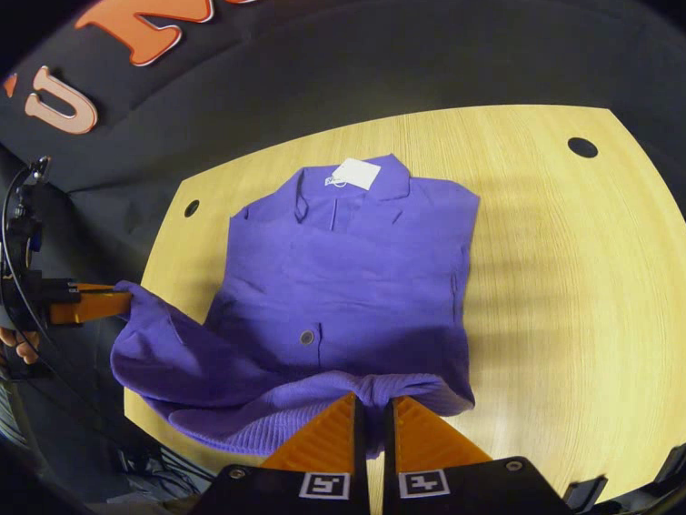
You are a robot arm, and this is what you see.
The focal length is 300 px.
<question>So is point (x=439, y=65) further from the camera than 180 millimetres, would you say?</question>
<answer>Yes</answer>
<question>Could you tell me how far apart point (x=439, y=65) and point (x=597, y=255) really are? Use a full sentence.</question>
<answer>Point (x=439, y=65) and point (x=597, y=255) sit about 399 millimetres from each other.</answer>
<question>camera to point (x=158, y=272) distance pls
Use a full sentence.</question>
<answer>Looking through the camera, point (x=158, y=272) is about 608 millimetres away.</answer>
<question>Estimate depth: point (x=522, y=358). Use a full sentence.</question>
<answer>The camera sees point (x=522, y=358) at a depth of 251 millimetres.</answer>
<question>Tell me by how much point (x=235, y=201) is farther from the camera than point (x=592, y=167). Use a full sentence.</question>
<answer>The range offset of point (x=235, y=201) beyond point (x=592, y=167) is 283 millimetres.</answer>
